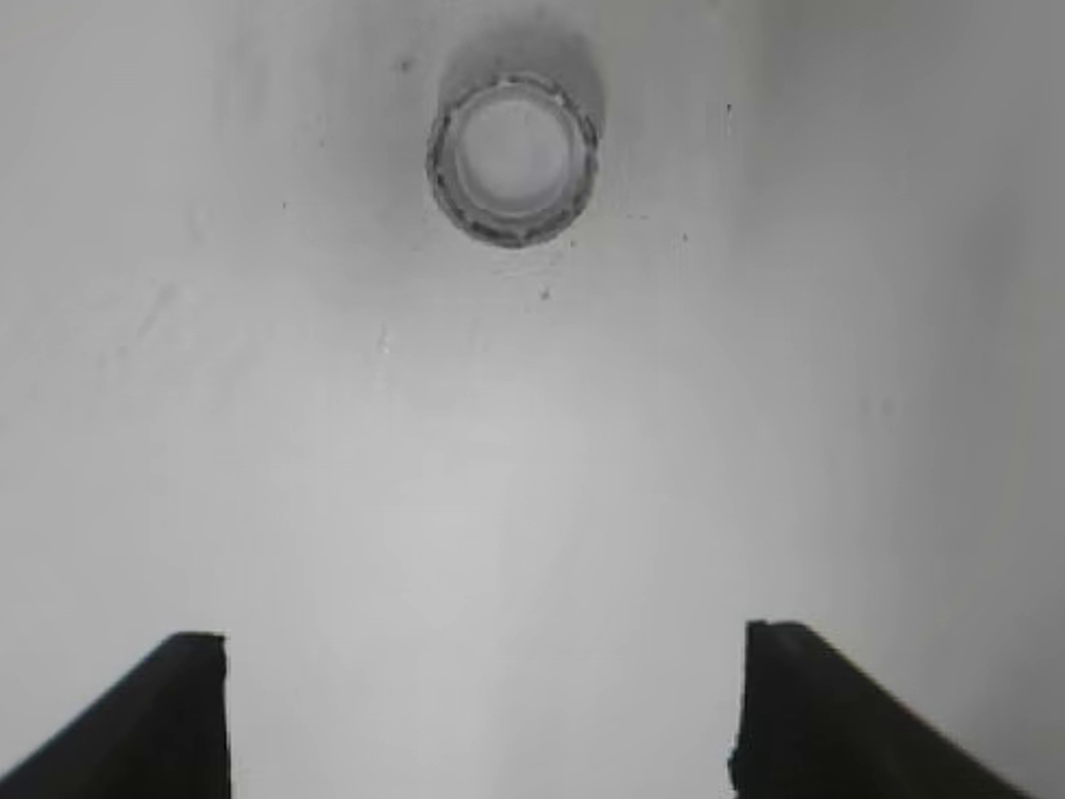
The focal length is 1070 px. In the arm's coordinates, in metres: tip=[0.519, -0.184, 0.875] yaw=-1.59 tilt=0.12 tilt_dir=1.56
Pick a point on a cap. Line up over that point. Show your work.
Cap: pixel (512, 160)
Going straight down, the gripper lands at: (540, 401)
Gap right in the image ≈ -0.006 m
Gap up in the image ≈ 0.046 m
Image right, in the arm's axes = (cos(yaw), sin(yaw)) = (cos(-1.59), sin(-1.59)) = (-0.019, -1.000)
Image up, in the arm's axes = (-sin(yaw), cos(yaw)) = (1.000, -0.019)
Move = gap right × image right + gap up × image up = -0.006 × (-0.019, -1.000) + 0.046 × (1.000, -0.019) = (0.046, 0.005) m
Target = tip + move = (0.519, -0.184) + (0.046, 0.005) = (0.565, -0.179) m
Distance to move = √(0.046² + 0.005²) = 0.046 m
Lined up before moving (within 0.02 m)? 0.046 ≥ 0.02, so no
